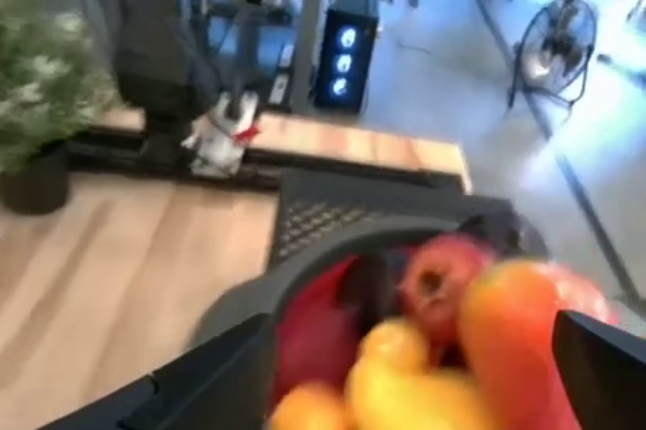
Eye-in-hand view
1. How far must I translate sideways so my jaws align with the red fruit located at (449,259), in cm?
1.8 cm to the right or so.
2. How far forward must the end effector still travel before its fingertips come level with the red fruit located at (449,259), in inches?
Approx. 3.4 in.
